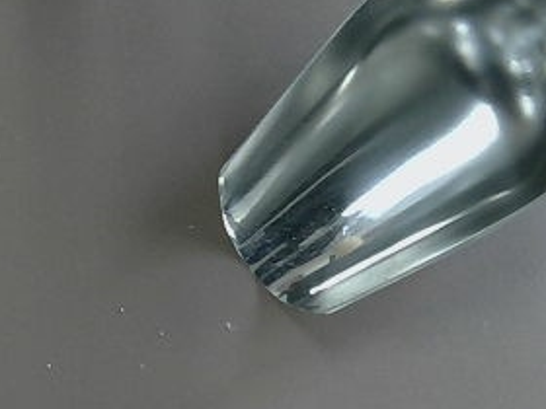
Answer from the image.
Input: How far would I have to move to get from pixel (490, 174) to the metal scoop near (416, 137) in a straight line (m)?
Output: 0.031 m
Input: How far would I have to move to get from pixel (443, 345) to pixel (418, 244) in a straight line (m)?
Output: 0.045 m
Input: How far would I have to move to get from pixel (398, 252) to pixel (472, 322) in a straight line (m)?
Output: 0.045 m
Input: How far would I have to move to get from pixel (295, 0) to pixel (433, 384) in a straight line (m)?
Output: 0.167 m
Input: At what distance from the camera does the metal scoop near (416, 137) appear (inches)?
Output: 13.5 in
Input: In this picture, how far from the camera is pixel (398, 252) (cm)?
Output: 34.2 cm
